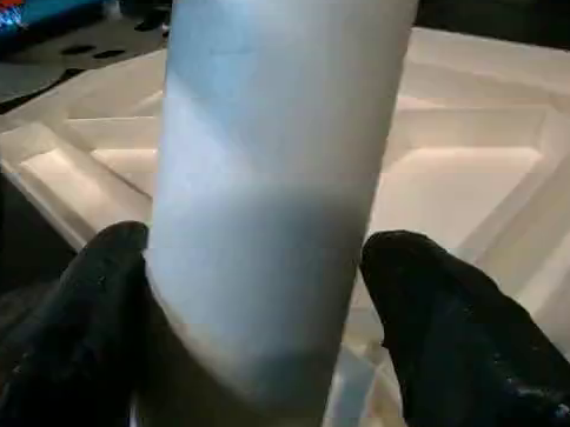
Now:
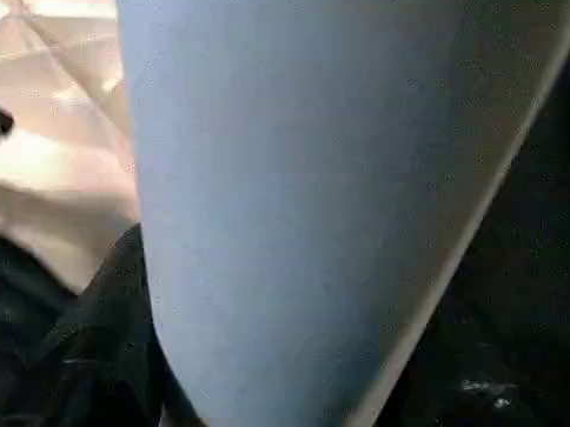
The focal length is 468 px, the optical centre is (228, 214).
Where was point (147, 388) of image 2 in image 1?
on the gripper
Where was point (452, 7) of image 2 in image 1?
out of view
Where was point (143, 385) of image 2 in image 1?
on the gripper
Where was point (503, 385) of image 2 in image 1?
on the gripper
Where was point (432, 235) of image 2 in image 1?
on the gripper
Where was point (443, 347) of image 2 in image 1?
on the gripper
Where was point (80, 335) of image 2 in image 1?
on the gripper
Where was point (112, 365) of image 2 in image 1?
on the gripper
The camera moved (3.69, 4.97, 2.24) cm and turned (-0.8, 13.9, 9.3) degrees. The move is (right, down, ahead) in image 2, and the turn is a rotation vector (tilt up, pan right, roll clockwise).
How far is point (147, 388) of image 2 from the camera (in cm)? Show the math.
Match in image 1: it moves with the camera, so can't triangulate
Estimated depth ≈ 6.9 cm
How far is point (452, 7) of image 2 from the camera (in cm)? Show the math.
Match in image 1: out of view, so can't triangulate
Estimated depth ≈ 3.7 cm
